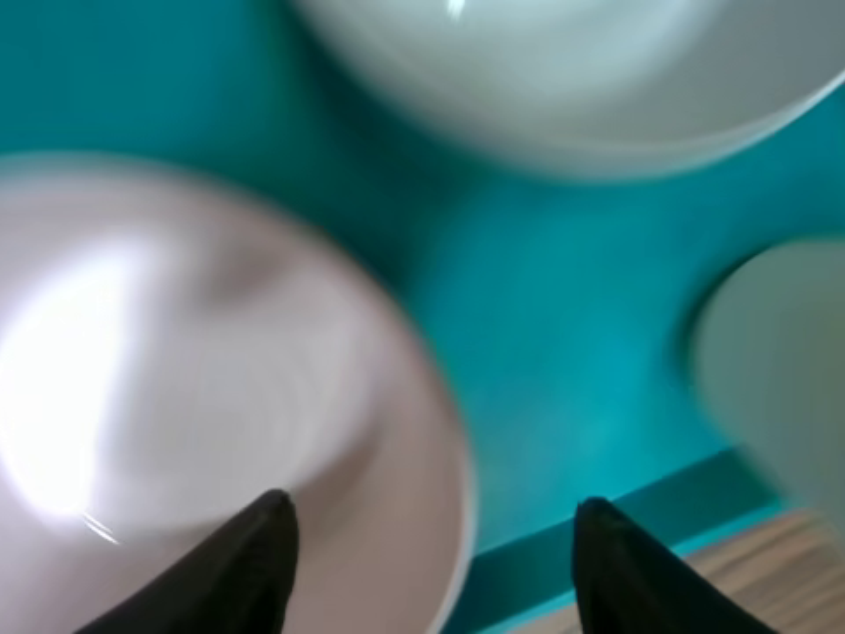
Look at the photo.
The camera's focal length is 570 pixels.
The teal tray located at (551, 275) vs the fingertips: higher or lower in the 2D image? higher
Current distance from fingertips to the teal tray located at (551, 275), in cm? about 7.1 centimeters
